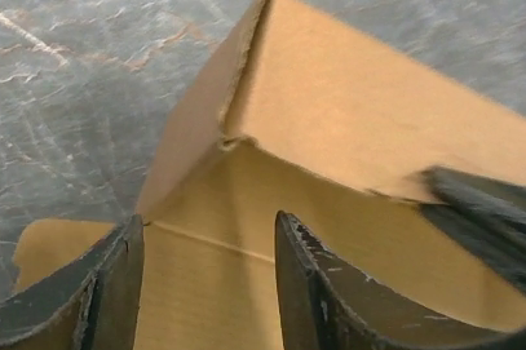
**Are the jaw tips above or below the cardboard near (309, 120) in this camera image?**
Below.

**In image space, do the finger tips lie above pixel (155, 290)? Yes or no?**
Yes.

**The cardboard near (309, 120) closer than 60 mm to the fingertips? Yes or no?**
Yes.

